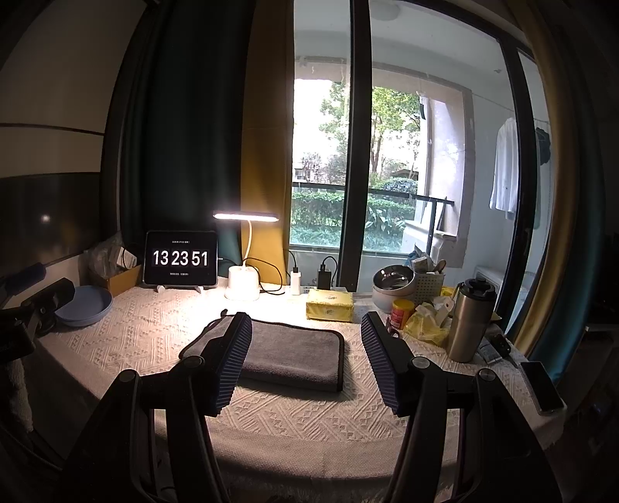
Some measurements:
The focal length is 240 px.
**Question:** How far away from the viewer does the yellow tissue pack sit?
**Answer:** The yellow tissue pack sits 57.8 cm from the camera.

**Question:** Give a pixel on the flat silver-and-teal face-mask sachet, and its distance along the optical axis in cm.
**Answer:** I don't see any flat silver-and-teal face-mask sachet in this image.

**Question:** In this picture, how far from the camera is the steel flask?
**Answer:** In camera coordinates, the steel flask has a depth of 36.8 cm.

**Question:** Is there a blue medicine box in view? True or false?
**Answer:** False

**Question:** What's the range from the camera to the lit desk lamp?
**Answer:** The lit desk lamp has a depth from the camera of 69.4 cm.

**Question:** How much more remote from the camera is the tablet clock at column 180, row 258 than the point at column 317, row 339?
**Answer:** The difference in camera distance, the tablet clock at column 180, row 258 minus the point at column 317, row 339, is 19.0 cm.

